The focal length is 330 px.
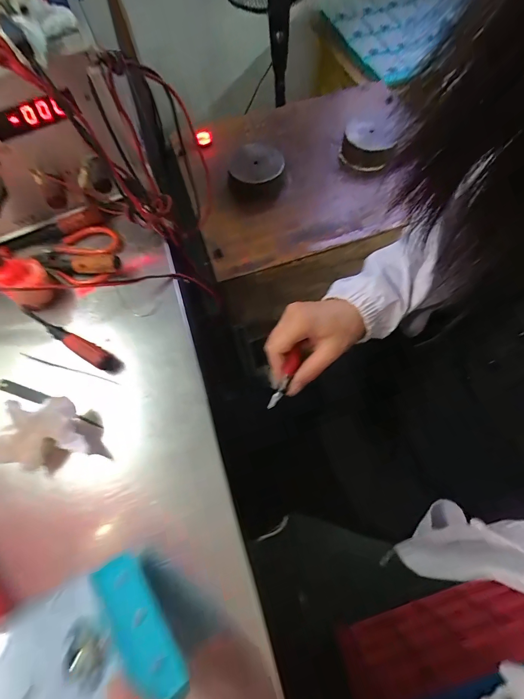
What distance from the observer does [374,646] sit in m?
0.73

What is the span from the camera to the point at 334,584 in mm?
902

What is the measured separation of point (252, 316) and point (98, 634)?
18.75 inches

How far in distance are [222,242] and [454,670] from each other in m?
0.88

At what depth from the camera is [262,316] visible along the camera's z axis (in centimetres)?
62.9

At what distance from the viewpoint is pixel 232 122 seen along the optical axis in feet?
2.06

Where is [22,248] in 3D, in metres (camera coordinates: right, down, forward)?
(-0.291, -0.122, 0.405)

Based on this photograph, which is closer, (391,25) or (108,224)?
(108,224)

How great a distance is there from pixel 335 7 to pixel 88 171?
1.22 m

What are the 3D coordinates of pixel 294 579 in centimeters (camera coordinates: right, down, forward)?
(9.0, 63.6, 92.5)

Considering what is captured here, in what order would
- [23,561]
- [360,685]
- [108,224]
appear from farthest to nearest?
[360,685], [108,224], [23,561]

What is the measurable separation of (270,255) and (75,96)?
29.4 centimetres

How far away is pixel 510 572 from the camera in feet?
0.84

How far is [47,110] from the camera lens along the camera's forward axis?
0.31m

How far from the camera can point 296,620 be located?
0.84 metres

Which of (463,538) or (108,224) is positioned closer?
(463,538)

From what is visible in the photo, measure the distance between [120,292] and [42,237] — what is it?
137mm

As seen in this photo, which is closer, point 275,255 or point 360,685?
point 275,255

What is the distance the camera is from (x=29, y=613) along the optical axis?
0.22 metres

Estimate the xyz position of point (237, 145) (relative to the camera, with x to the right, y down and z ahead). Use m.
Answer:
(-0.045, -0.380, 0.621)

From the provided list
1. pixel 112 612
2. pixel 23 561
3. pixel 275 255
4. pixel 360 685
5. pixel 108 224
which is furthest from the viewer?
pixel 360 685

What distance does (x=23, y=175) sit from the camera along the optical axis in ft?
1.14

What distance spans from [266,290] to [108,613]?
17.89 inches
